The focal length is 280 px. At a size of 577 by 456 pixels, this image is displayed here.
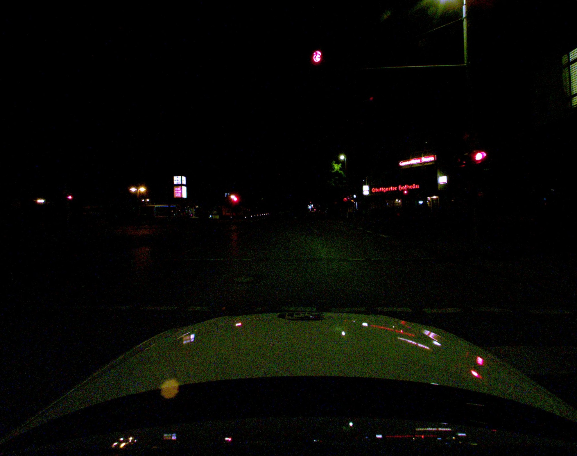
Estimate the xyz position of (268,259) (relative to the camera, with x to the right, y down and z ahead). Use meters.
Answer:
(-0.58, 0.91, 8.47)

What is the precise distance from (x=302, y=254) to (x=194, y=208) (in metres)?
48.2

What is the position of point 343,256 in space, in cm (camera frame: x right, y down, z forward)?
(170, 87, 873)

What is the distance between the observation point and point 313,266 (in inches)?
289

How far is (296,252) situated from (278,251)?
718mm

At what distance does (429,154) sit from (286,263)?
31.7 metres

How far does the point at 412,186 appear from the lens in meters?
34.4

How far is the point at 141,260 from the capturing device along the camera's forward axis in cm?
890

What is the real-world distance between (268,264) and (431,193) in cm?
3364

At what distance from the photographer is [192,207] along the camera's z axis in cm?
5556

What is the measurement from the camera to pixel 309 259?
8.23m

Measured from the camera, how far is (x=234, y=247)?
11.5 metres

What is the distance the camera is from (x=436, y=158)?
104ft

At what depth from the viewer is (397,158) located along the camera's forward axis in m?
36.1

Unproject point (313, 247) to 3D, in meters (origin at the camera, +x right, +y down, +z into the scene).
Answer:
(0.96, 0.73, 10.72)

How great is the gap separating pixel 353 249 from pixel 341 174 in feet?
98.6

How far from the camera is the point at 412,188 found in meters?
34.6

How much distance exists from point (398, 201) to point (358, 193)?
12.0 metres
